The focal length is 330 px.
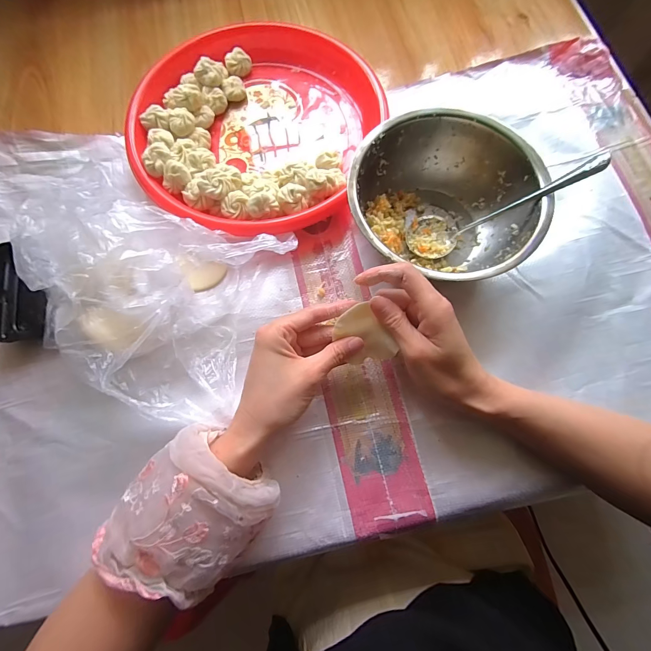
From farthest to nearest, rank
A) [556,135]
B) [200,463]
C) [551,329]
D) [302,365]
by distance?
[556,135] → [551,329] → [302,365] → [200,463]

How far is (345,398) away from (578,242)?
31.1 cm

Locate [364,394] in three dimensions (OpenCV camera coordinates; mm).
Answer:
(39, 68, 324)

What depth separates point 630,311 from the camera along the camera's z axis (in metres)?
0.344

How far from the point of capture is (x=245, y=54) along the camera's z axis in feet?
1.422

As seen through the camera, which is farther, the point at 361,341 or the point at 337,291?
the point at 337,291

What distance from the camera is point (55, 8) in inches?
19.14

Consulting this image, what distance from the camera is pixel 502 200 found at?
355 millimetres

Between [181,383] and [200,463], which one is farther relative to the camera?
[181,383]

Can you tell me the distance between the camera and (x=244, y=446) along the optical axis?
0.820 feet

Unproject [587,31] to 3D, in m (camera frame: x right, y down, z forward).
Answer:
(0.365, -0.408, 0.456)

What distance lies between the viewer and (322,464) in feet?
1.009

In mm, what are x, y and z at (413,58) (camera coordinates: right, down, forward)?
(123, -371, 456)

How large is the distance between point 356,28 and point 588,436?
58.2cm

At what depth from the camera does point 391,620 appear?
30.5 cm

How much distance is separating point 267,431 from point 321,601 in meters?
0.284

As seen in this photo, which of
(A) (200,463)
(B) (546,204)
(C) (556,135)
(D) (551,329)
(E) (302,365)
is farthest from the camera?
(C) (556,135)

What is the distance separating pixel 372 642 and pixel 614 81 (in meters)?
0.709

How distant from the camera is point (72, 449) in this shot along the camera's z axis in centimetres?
31.2

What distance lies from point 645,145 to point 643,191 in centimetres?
6.9

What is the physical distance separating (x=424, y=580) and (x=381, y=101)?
550 mm

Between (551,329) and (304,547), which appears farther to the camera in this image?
(551,329)

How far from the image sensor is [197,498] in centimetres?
22.5
